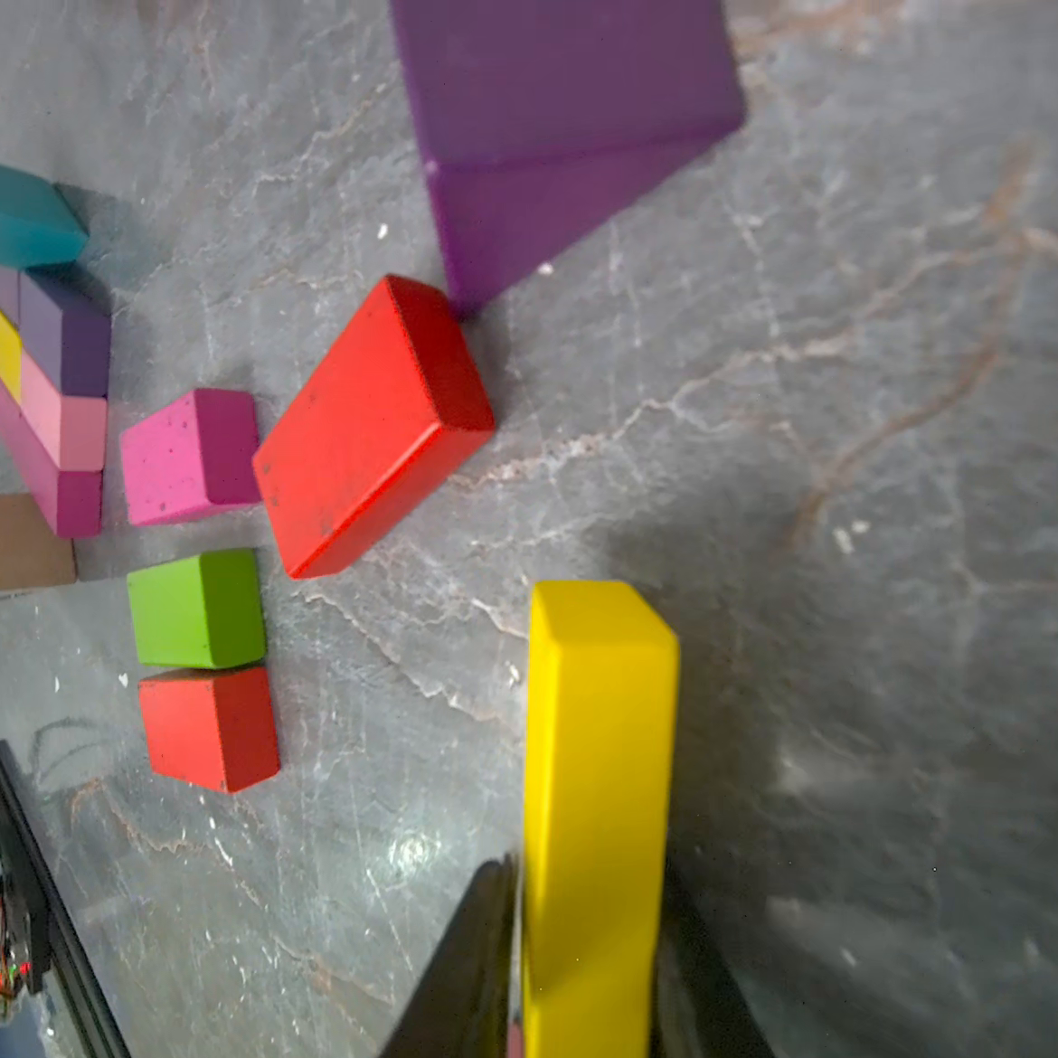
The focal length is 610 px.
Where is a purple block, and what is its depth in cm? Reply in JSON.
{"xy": [566, 99], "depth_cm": 7.7}
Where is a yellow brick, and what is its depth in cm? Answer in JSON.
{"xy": [602, 653], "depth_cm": 6.6}
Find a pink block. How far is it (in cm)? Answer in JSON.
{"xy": [186, 446], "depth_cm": 15.9}
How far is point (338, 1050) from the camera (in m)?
0.166
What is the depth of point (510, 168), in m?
0.077
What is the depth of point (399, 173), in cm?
12.1
